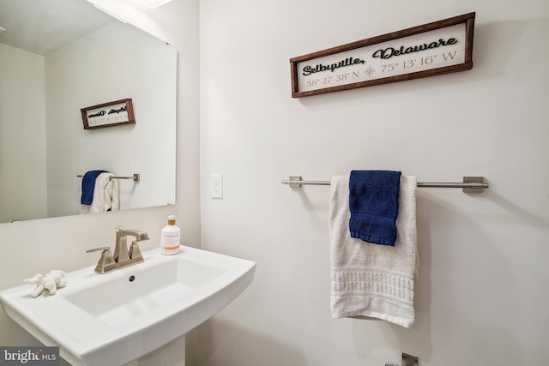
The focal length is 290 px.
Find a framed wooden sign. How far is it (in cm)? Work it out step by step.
Location: (388, 57)
Edges: (292, 80), (472, 39)
Apparent size = sqrt((472 - 292)**2 + (80 - 39)**2) = 185 px
Real size ~ 59.0 cm
Distance from the camera = focal length * real size / apparent size = 290 * 59.0 / 185 = 92.5 cm
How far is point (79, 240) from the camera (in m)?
0.95
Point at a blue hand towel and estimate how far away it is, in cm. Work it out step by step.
Location: (374, 206)
Edges: (374, 171), (375, 243)
Apparent size = sqrt((375 - 374)**2 + (243 - 171)**2) = 72 px
Real size ~ 22.1 cm
Distance from the camera = focal length * real size / apparent size = 290 * 22.1 / 72 = 89.0 cm
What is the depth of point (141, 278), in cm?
99.0
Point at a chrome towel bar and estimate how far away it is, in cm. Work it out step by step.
Location: (466, 184)
Edges: (282, 181), (488, 184)
Apparent size = sqrt((488 - 282)**2 + (184 - 181)**2) = 206 px
Real size ~ 60.1 cm
Distance from the camera = focal length * real size / apparent size = 290 * 60.1 / 206 = 84.6 cm
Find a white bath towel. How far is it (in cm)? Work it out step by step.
Location: (372, 263)
Edges: (346, 176), (377, 318)
Apparent size = sqrt((377 - 346)**2 + (318 - 176)**2) = 145 px
Real size ~ 45.9 cm
Distance from the camera = focal length * real size / apparent size = 290 * 45.9 / 145 = 91.8 cm
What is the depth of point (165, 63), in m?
1.22
